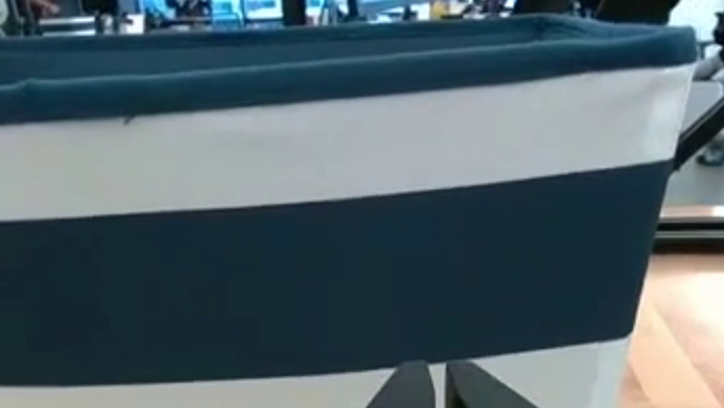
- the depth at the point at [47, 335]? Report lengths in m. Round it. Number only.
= 0.22
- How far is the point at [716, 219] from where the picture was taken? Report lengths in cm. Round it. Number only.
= 75
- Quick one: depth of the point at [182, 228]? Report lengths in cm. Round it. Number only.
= 20
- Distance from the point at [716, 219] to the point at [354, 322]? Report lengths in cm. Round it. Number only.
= 66
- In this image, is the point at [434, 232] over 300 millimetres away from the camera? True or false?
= false
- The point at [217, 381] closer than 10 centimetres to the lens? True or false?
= false
